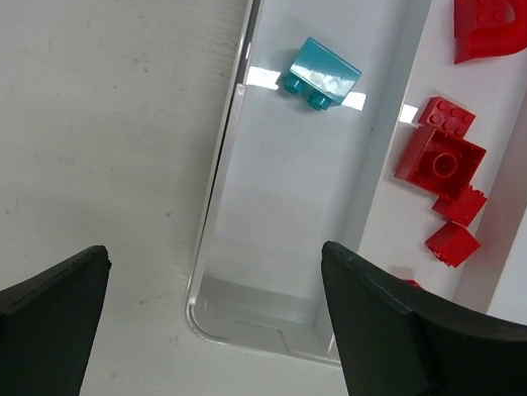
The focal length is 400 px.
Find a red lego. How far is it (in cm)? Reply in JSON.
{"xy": [442, 114], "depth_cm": 22.0}
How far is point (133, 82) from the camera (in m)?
0.24
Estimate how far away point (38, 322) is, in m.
0.10
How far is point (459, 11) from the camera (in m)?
0.21
